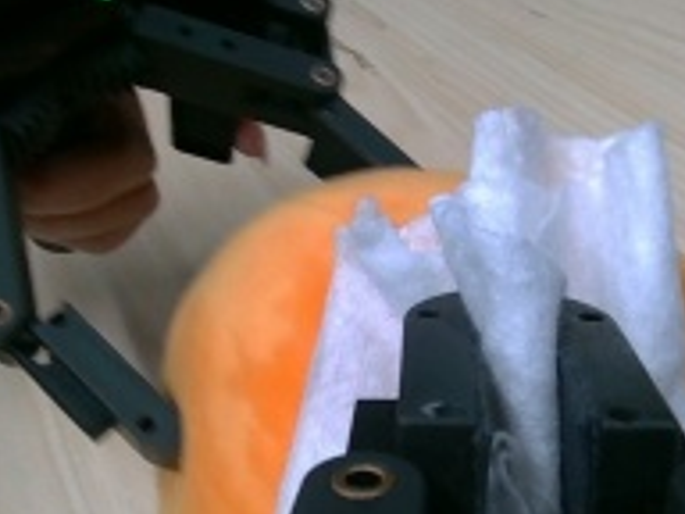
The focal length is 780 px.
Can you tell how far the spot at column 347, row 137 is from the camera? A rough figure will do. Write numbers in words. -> Nineteen centimetres.
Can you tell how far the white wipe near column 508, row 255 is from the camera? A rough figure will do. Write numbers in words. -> Ten centimetres.
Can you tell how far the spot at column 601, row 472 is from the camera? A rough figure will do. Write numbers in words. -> Seven centimetres.
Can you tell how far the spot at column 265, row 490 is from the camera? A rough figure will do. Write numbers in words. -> Ten centimetres.
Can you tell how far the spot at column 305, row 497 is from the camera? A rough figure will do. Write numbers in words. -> Seven centimetres.
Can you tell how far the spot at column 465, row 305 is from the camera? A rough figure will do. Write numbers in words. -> Ten centimetres.
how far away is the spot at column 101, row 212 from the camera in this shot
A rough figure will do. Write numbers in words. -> Twenty-two centimetres.
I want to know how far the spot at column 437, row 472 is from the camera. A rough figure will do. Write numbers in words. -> Seven centimetres.
